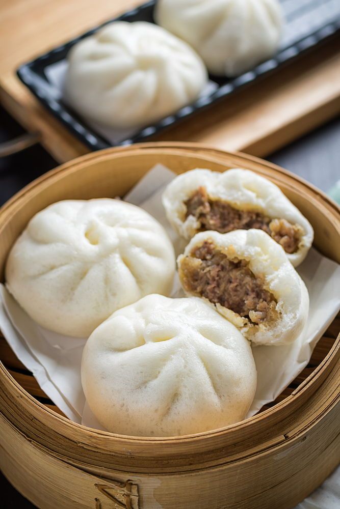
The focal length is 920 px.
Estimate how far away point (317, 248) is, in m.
0.556
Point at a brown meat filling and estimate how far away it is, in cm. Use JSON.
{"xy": [239, 220], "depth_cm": 55.3}
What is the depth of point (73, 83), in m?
0.708
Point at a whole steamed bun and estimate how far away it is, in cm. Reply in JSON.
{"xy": [167, 369], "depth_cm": 47.5}
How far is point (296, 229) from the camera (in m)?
0.537
